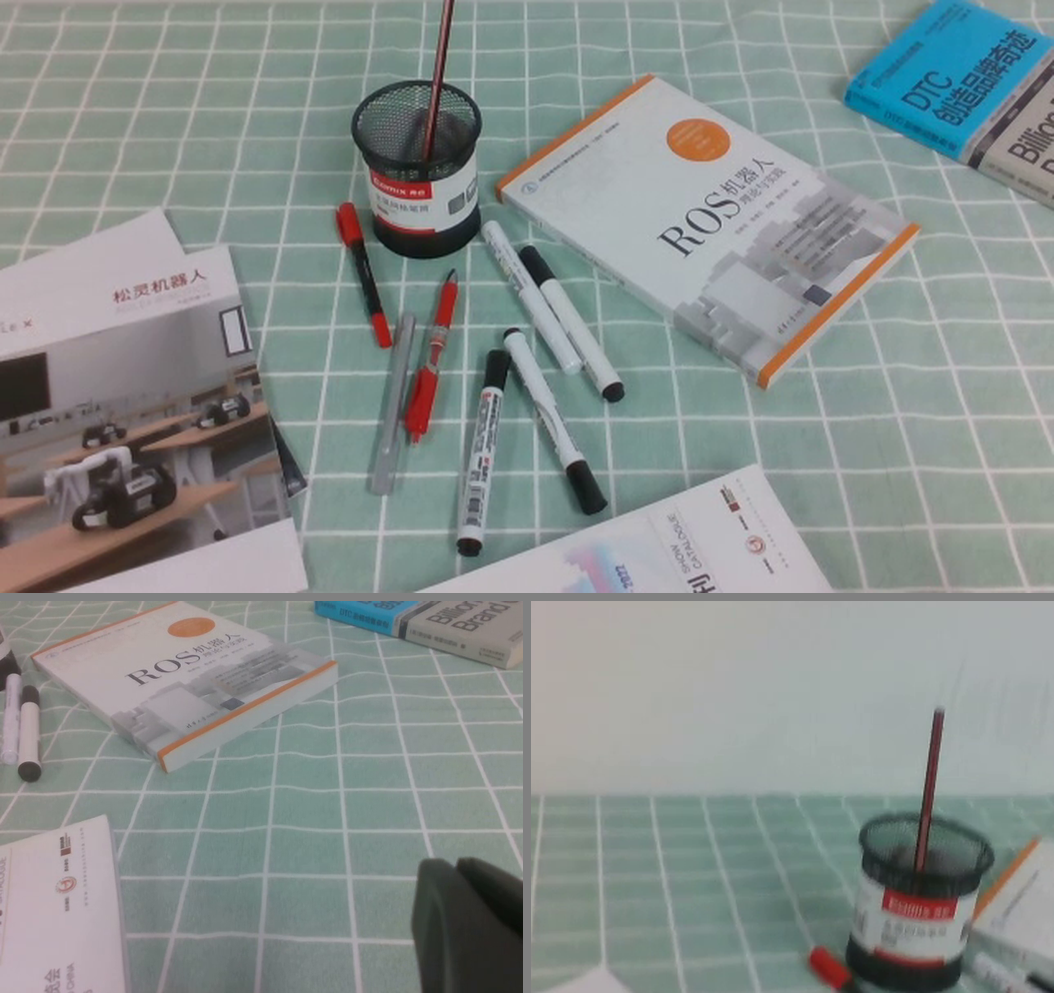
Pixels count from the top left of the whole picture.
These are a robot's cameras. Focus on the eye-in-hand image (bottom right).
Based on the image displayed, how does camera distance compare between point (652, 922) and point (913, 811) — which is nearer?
point (652, 922)

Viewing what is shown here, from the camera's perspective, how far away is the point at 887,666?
2.533 ft

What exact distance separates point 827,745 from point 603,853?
0.249 m

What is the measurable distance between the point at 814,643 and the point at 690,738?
5.85 inches

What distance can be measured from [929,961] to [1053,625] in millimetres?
408

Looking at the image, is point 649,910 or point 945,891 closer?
point 945,891

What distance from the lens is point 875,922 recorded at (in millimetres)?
529

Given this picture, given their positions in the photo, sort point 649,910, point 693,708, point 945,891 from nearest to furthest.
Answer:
point 945,891 < point 649,910 < point 693,708

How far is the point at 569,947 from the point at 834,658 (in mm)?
365

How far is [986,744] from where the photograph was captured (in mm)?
831

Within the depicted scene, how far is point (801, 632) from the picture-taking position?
0.743 m

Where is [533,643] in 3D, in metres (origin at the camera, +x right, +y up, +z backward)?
(-0.222, 0.131, -0.709)

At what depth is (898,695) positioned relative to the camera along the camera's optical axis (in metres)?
0.789

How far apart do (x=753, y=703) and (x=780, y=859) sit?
0.161m

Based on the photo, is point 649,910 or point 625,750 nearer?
point 649,910

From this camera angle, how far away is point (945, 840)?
0.544 meters

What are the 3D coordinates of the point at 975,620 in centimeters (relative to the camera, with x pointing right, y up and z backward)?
(17.4, 16.8, -76.3)

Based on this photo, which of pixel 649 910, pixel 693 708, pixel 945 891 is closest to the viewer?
pixel 945 891

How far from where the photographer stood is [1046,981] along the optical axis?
1.782 feet

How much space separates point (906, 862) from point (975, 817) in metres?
0.307

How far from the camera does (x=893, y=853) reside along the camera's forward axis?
0.527 m

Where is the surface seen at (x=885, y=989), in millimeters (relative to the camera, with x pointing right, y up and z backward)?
(64, -132, -541)

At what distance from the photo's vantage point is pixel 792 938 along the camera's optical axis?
592 mm
